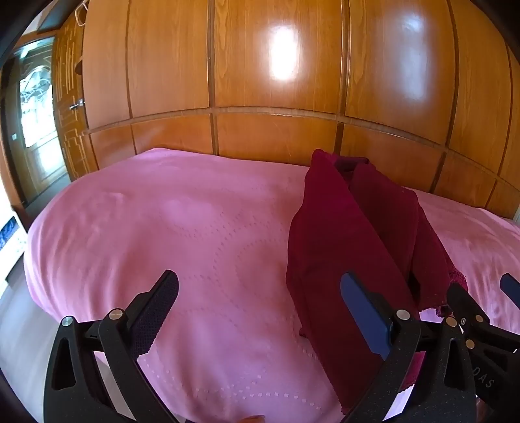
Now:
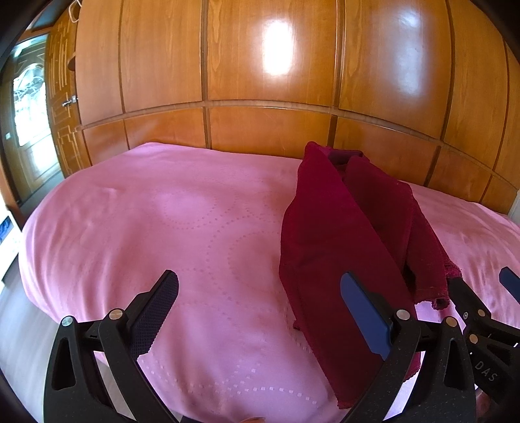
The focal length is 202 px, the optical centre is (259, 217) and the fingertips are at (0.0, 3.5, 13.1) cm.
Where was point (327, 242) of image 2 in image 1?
[332, 248]
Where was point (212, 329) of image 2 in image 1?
[218, 336]
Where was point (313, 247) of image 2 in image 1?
[318, 254]
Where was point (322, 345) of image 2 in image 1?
[327, 350]
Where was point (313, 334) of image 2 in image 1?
[318, 340]
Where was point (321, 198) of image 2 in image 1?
[326, 205]
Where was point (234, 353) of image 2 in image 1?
[240, 359]
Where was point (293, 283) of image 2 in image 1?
[300, 291]
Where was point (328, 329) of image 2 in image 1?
[333, 334]
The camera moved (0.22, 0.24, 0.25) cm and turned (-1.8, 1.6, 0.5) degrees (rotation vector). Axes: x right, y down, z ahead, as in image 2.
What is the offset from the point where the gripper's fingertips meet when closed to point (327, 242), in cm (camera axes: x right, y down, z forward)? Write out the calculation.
Same point in image 1: (332, 248)
Lens distortion: small
With the camera's turn undone = (332, 248) rotated by (1.8, -1.6, -0.5) degrees = (326, 241)
Disparity in x = 326 − 327 = -1 px, too small to triangulate
Depth by eye ≈ 21.1 cm
Right of the camera ≈ 7.5 cm
Down from the camera ≈ 2.7 cm
From the fingertips = (right, down, depth) − fingertips = (7.5, 2.7, 21.1) − (0.0, 3.5, 13.1) = (7.5, -0.8, 8.0) cm
Between the fingers? no
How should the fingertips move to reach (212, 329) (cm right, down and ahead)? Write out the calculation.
Same point in image 1: (218, 336)
Lens distortion: too large to triangulate
Depth by eye ≈ 17.5 cm
Right of the camera ≈ -4.8 cm
Down from the camera ≈ 11.2 cm
From the fingertips = (right, down, depth) − fingertips = (-4.8, 11.2, 17.5) − (0.0, 3.5, 13.1) = (-4.8, 7.7, 4.4) cm
Between the fingers? no
